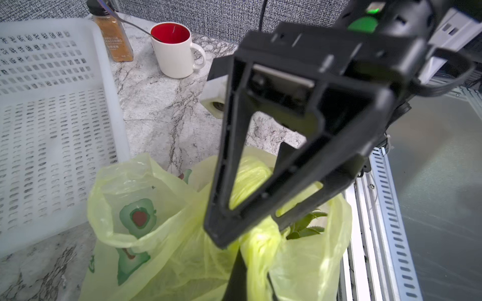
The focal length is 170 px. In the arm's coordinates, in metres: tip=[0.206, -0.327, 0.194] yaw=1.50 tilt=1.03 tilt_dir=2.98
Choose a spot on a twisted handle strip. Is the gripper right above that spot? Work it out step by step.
Twisted handle strip: at (258, 244)
Spot straight below the gripper: (227, 258)
Error right in the image ≈ 0.002 m
Error up in the image ≈ 0.000 m
Image right, in the arm's axes = (cos(yaw), sin(yaw)) = (cos(1.50), sin(1.50)) = (0.071, 0.997)
Image up, in the arm's axes = (-sin(yaw), cos(yaw)) = (-0.997, 0.071)
Move = error right · image right + error up · image up = 0.002 · (0.071, 0.997) + 0.000 · (-0.997, 0.071) = (0.000, 0.002) m
Target = tip + move = (0.206, -0.327) + (0.000, 0.002) = (0.206, -0.325) m
Length of the move = √(0.000² + 0.002²) = 0.002 m
Lined up (within 0.02 m)? 0.002 < 0.02, so yes
